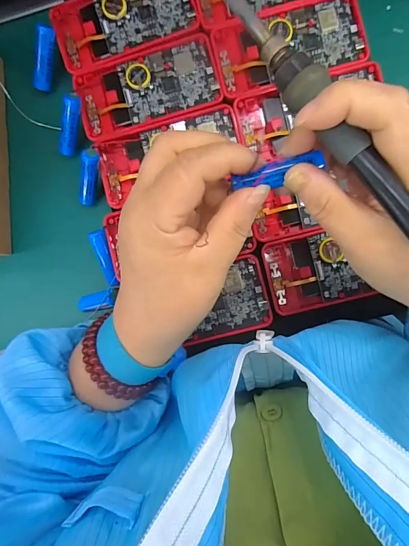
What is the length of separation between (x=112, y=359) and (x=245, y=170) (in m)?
0.139

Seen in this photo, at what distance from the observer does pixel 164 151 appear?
18.7cm

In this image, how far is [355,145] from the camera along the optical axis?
0.164 meters

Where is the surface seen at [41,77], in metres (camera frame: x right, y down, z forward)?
(-0.145, -0.174, 0.336)

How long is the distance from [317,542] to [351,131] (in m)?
0.190

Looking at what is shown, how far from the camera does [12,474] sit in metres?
0.238

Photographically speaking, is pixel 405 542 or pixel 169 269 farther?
pixel 169 269

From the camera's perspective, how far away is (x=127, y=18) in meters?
0.323

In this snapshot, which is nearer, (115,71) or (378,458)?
(378,458)

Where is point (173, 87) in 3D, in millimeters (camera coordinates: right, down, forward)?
(-27, -160, 321)

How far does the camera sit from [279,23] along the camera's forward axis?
0.306 metres

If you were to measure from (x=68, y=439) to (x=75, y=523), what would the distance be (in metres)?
0.043

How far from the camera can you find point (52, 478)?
244 mm

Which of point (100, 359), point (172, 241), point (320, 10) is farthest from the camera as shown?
point (320, 10)

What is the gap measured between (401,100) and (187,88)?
217mm

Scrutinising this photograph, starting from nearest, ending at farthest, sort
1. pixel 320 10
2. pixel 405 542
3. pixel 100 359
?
pixel 405 542, pixel 100 359, pixel 320 10

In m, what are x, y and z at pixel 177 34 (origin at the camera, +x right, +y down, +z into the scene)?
(-0.023, -0.206, 0.322)

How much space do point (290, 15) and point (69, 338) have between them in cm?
31.1

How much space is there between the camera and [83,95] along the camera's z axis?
1.081 ft

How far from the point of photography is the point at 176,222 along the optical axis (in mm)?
179

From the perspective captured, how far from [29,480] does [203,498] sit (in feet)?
0.541

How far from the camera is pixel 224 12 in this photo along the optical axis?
0.320 metres

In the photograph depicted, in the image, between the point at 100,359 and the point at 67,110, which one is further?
the point at 67,110
